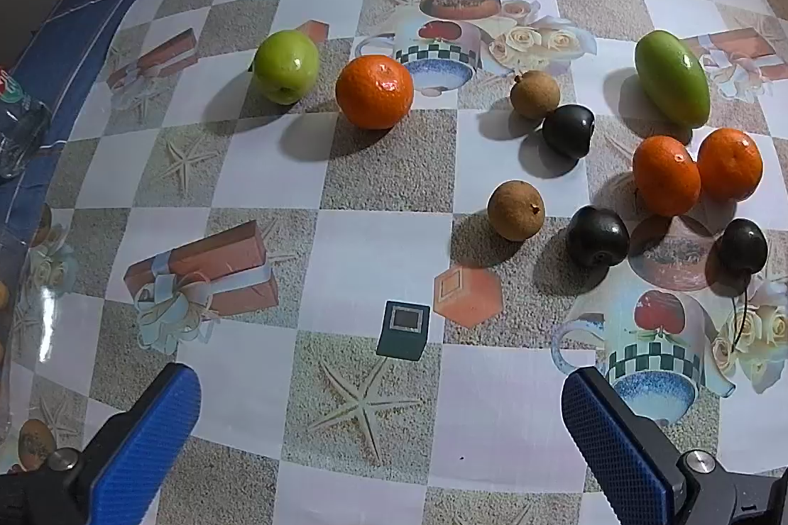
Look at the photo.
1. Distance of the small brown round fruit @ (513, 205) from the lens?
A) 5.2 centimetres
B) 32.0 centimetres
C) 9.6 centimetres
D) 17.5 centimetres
D
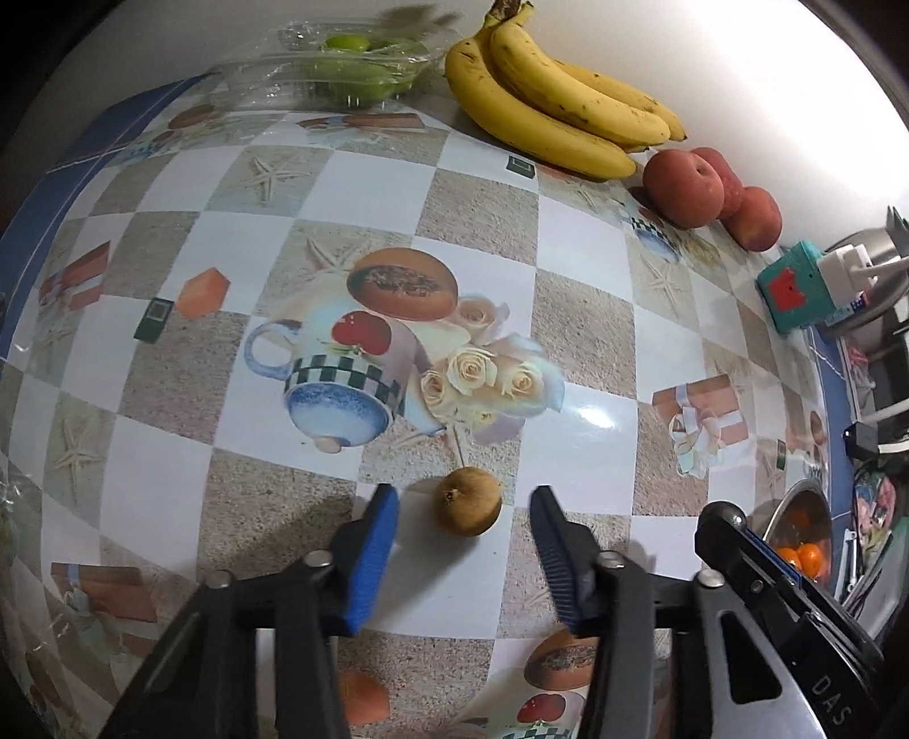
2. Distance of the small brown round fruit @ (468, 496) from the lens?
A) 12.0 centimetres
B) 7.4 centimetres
A
